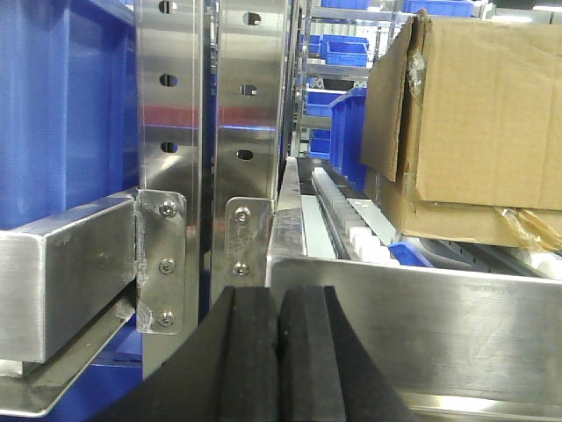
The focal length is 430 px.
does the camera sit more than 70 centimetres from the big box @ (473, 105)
nope
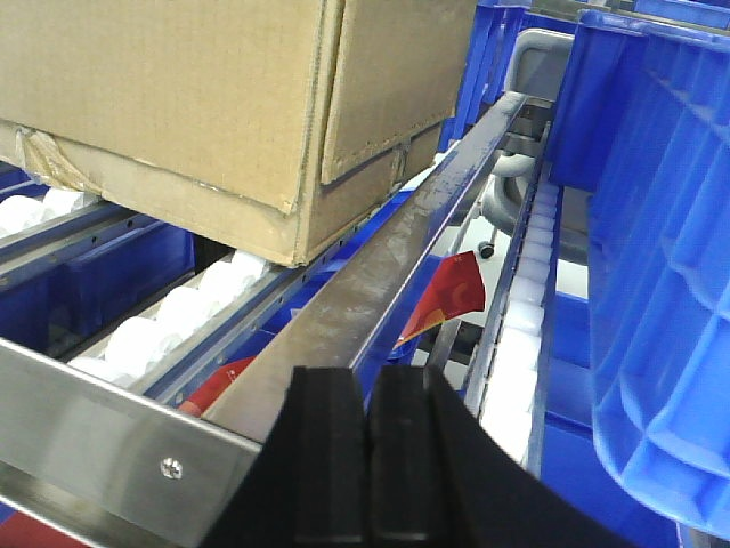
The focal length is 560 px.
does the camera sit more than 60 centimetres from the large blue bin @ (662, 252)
nope
